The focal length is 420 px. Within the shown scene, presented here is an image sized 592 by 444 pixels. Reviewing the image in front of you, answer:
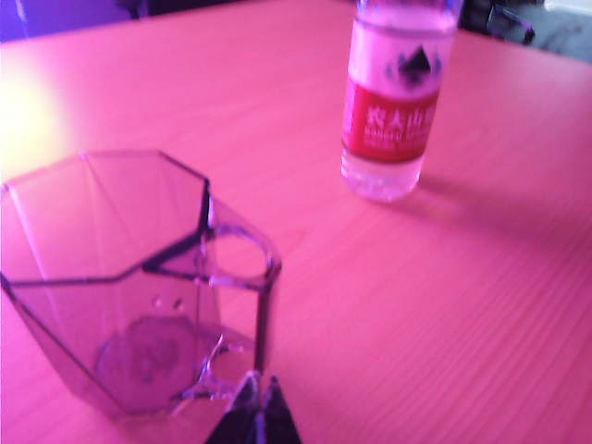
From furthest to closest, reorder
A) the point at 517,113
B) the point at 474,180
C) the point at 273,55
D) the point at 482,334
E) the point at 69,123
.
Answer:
the point at 273,55
the point at 517,113
the point at 69,123
the point at 474,180
the point at 482,334

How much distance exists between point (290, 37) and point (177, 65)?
200 millimetres

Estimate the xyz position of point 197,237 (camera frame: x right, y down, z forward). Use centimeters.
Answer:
(-3.6, 0.5, 14.3)

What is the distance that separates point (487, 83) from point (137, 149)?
42.3 centimetres

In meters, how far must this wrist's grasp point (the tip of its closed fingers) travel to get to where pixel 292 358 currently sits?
0.132

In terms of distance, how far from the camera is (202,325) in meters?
0.177

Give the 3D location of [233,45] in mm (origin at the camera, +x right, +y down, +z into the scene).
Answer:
(-103, -260, 617)

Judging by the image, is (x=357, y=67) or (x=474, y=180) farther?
(x=474, y=180)

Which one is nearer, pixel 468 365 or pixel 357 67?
pixel 468 365

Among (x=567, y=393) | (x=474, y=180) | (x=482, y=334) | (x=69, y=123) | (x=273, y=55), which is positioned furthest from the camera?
(x=273, y=55)

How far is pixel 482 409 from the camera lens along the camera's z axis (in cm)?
20.5

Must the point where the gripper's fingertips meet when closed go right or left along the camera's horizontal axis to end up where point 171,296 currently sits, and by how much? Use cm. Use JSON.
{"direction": "left", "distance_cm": 3.7}

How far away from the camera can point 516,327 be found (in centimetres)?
24.3

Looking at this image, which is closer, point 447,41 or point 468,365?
point 468,365

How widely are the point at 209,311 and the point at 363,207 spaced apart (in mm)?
174

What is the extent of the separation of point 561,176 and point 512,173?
0.042 metres

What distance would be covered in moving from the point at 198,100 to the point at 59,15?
1.508 meters

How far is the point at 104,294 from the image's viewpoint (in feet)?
0.421

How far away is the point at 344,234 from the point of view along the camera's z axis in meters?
0.301

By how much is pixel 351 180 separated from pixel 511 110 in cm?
25.5

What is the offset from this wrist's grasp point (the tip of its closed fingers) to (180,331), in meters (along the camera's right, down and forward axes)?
(-0.039, 0.004, 0.069)

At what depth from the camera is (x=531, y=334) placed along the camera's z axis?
0.240m

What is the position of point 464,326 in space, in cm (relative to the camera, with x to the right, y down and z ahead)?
(9.2, 6.0, 24.2)

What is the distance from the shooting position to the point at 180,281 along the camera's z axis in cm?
14.6

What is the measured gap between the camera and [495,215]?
0.324 m

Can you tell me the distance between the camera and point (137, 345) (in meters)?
0.154

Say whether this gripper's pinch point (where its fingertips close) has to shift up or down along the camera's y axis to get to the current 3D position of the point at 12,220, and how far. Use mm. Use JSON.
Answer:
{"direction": "up", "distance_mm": 39}
